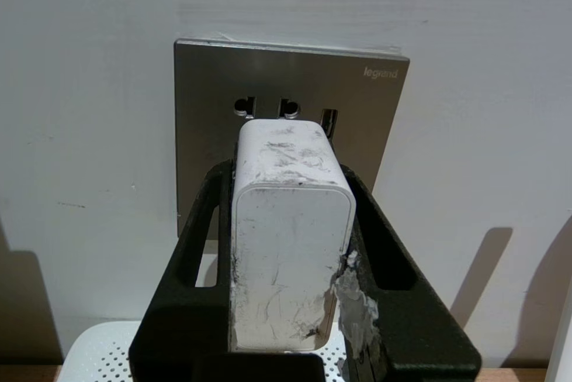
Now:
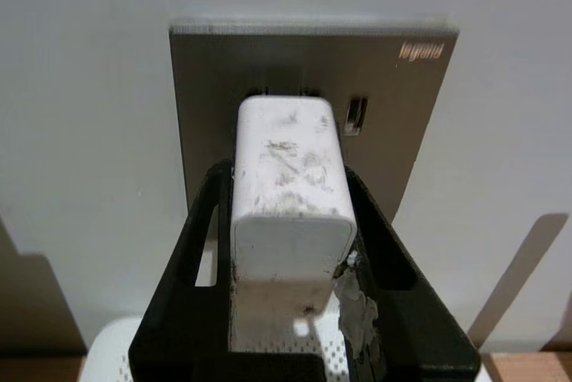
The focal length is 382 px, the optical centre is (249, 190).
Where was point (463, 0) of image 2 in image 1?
[414, 35]
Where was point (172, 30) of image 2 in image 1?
[177, 42]
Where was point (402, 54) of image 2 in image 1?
[366, 73]
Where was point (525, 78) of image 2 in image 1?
[467, 102]
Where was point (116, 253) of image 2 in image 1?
[105, 252]
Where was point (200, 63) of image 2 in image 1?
[198, 72]
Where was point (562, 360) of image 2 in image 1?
[519, 375]
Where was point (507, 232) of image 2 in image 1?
[462, 243]
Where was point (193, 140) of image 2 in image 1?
[188, 141]
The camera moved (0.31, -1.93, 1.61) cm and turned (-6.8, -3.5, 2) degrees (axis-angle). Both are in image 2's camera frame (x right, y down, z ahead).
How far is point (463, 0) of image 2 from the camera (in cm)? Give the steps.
Same point in image 1: (414, 35)
Lens distortion: small
With the camera's turn undone = (414, 35) rotated by (6.8, 3.5, -2) degrees = (447, -33)
Parallax in y = -33 − 0 = -33 px
Pixels from centre = -33 − 190 = -223 px
Depth = (focal length × move down − pixels from centre × move ahead) ÷ parallax = (382 × (-1.93) − (-223) × 1.61) ÷ (-33) = (-737.26 − (-359.03)) ÷ (-33) = -378.23 ÷ (-33) = 11.5 cm
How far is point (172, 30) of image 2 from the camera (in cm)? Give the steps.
Same point in image 1: (177, 42)
Lens distortion: small
With the camera's turn undone = (177, 42) rotated by (6.8, 3.5, -2) degrees = (192, -9)
Parallax in y = -9 − 30 = -39 px
Pixels from centre = -9 − 190 = -199 px
Depth = (focal length × move down − pixels from centre × move ahead) ÷ parallax = (382 × (-1.93) − (-199) × 1.61) ÷ (-39) = (-737.26 − (-320.39)) ÷ (-39) = -416.87 ÷ (-39) = 10.7 cm
